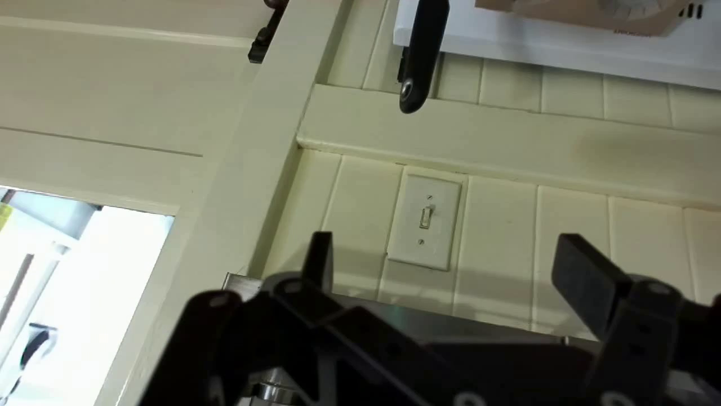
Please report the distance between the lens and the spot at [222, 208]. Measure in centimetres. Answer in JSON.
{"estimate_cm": 52.4}
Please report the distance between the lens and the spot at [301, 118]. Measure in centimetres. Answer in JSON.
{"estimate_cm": 56.8}
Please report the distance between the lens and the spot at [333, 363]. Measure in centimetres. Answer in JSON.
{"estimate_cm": 9.5}
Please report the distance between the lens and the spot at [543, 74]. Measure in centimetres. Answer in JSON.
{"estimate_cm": 59.2}
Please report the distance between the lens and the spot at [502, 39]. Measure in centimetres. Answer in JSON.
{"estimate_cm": 54.4}
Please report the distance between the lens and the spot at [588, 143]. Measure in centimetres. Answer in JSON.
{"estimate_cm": 51.8}
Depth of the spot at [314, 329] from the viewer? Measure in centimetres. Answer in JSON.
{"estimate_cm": 9.5}
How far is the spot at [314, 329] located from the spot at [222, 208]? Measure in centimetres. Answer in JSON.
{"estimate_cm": 46.1}
